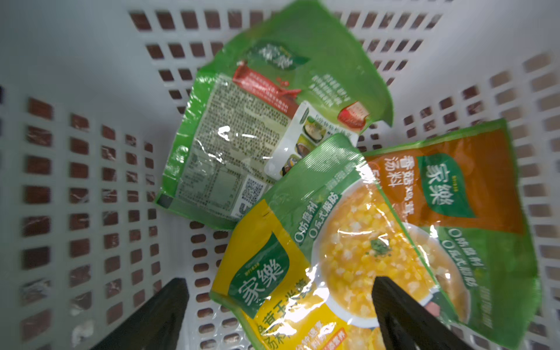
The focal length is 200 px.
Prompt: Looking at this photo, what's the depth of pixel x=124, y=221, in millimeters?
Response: 105 millimeters

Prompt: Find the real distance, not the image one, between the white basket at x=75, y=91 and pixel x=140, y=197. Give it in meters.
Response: 0.057 meters

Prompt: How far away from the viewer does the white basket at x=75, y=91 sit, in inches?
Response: 3.4 inches

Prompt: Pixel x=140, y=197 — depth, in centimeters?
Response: 11.8 centimeters

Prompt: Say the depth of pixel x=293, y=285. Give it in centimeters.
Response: 12.4 centimeters

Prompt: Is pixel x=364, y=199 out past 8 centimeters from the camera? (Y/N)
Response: Y

